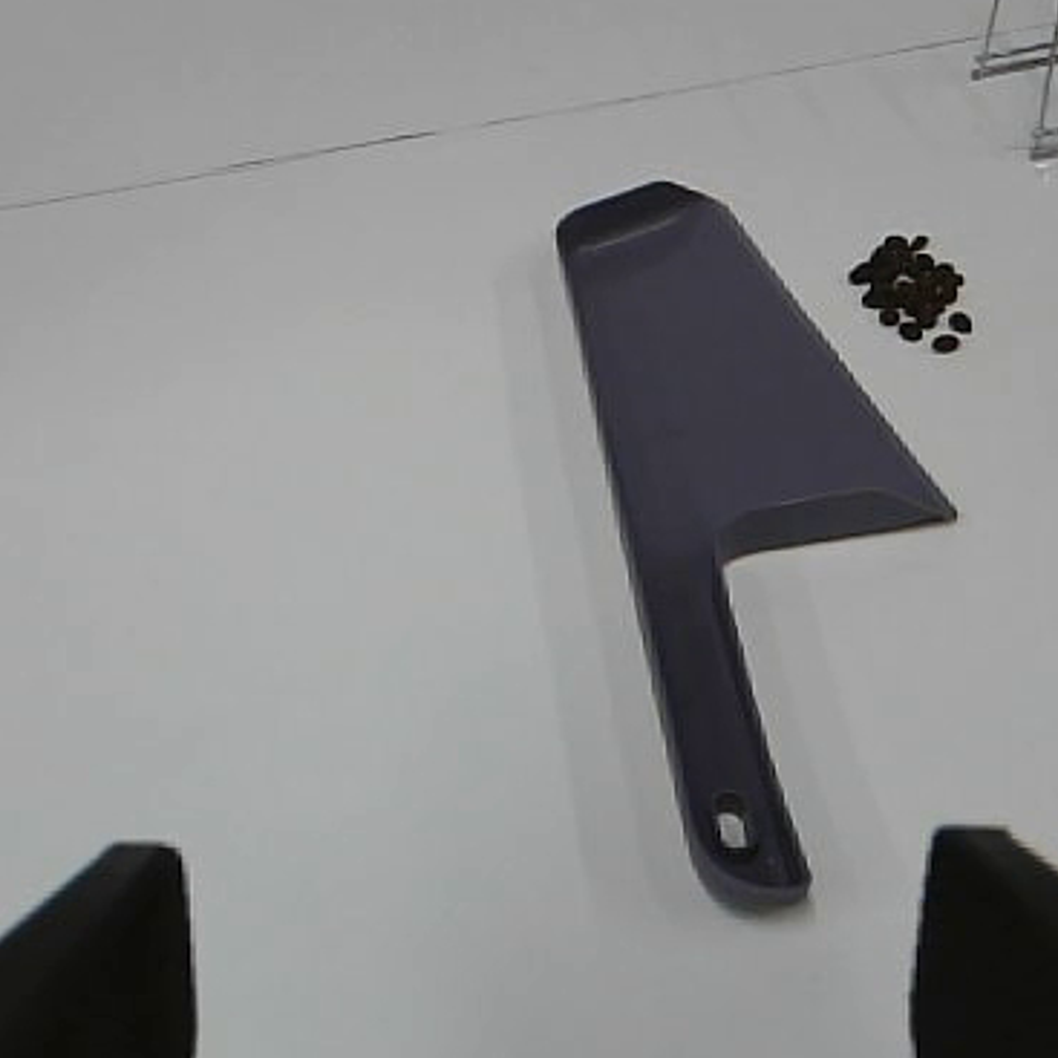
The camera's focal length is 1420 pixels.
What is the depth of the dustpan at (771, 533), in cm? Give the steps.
Actual size ≈ 11.5 cm
Endpoints: (629, 565), (944, 496)
Size in the image = √((944 - 629)² + (565 - 496)²) = 322 px
Distance = focal length × actual size / size in the image = 1420 × 11.5 / 322 = 50.7 cm
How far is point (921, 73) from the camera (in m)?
0.685
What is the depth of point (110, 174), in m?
0.675
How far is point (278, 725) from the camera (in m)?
0.461
